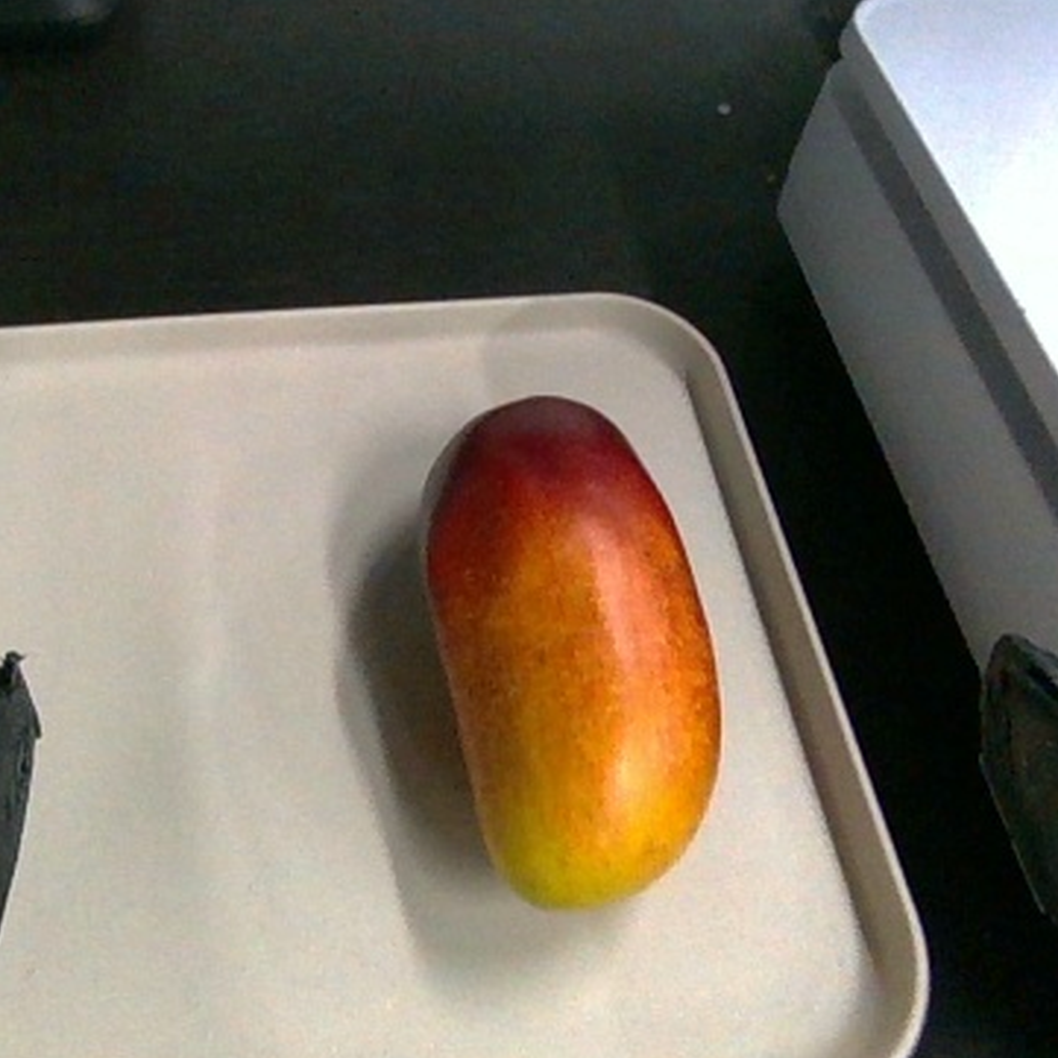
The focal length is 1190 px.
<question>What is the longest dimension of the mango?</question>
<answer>110 mm.</answer>
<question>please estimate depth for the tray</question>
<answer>322 mm.</answer>
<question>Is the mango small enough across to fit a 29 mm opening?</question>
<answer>No.</answer>
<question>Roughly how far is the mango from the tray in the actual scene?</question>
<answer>163 mm.</answer>
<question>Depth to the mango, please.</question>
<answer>236 mm.</answer>
